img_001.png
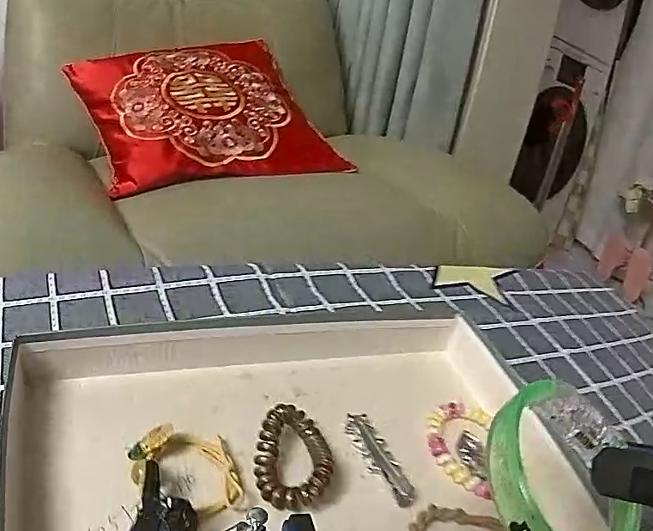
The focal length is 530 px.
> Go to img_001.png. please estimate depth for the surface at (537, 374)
About 389 mm from the camera.
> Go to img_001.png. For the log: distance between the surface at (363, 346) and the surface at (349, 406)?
Just about 52 mm.
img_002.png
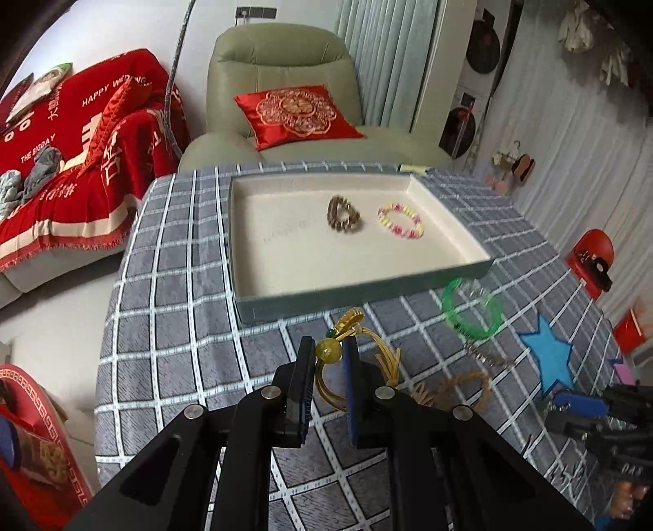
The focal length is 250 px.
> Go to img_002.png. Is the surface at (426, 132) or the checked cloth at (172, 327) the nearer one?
The checked cloth at (172, 327), I think.
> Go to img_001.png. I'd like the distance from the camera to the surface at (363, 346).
Maybe 344 mm.
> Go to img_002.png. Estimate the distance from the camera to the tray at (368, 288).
The camera is 210 mm from the tray at (368, 288).
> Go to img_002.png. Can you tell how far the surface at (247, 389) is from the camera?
That's 163 mm.
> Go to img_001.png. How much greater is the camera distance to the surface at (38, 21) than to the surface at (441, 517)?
Looks like 656 mm.
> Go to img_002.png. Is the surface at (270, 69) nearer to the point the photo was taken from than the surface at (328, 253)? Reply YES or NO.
NO.
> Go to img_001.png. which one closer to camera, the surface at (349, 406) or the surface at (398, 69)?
The surface at (349, 406), I think.
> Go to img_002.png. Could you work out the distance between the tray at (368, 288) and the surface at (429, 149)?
About 905 mm apart.
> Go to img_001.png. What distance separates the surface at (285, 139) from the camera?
It's roughly 897 mm from the lens.
